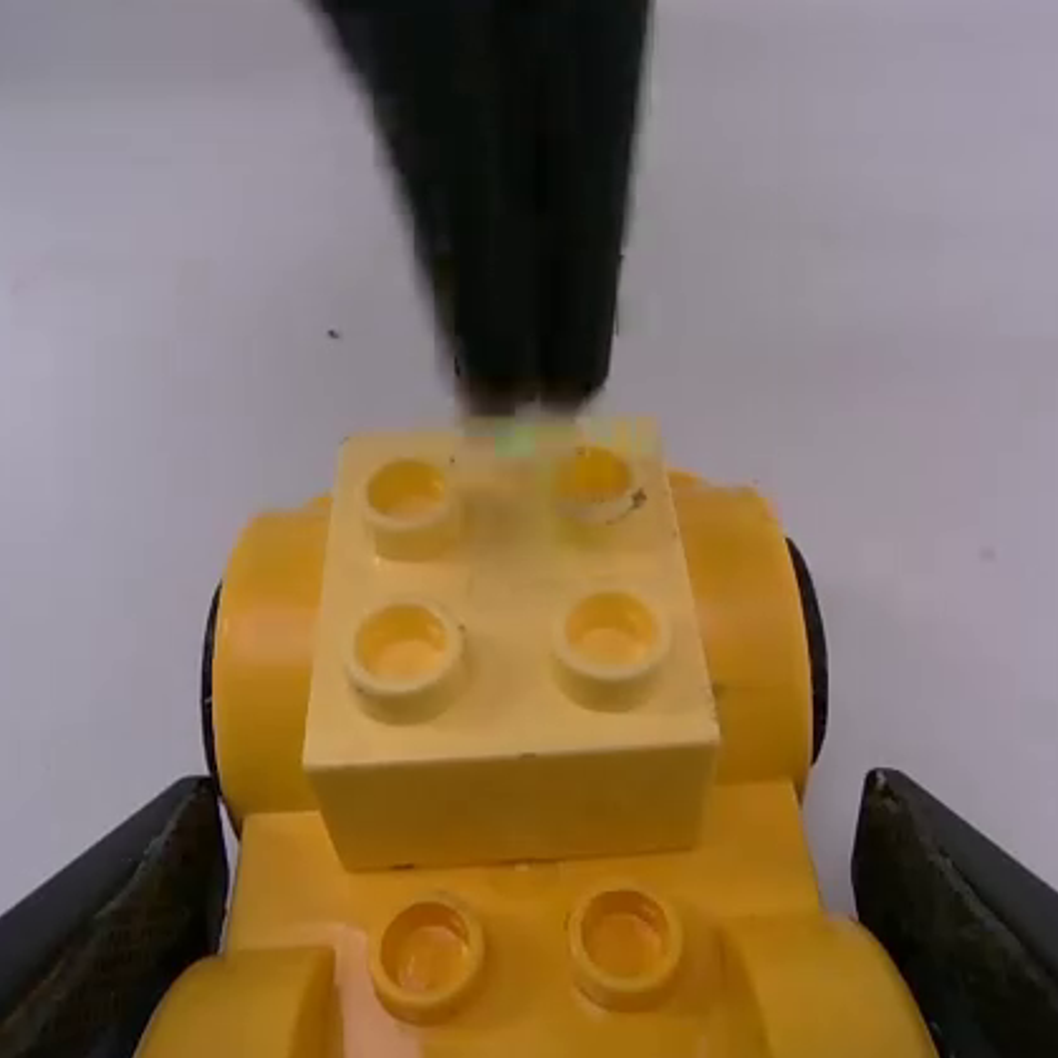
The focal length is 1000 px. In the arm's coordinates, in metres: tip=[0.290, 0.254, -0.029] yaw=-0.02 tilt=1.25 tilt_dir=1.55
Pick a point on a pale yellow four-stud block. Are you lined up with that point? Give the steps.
Pale yellow four-stud block: at (513, 806)
Going straight down, the gripper lands at: (545, 831)
Gap right in the picture ≈ -0.002 m
Gap up in the picture ≈ -0.006 m (as if seen from straight overhead; perspective puts the point's pixel above the landing spot)
Picture right, in the arm's axes = (cos(yaw), sin(yaw)) = (cos(-0.02), sin(-0.02)) = (1.000, -0.020)
Picture up, in the arm's axes = (-sin(yaw), cos(yaw)) = (0.020, 1.000)
Move = gap right * picture right + gap up * picture up = -0.002 * (1.000, -0.020) + (-0.006) * (0.020, 1.000) = (-0.002, -0.006) m
Target = tip + move = (0.290, 0.254) + (-0.002, -0.006) = (0.288, 0.248) m
Length of the move = sqrt((-0.002)^2 + (-0.006)^2) = 0.006 m
Lined up (within 0.02 m)? 0.006 < 0.02, so yes
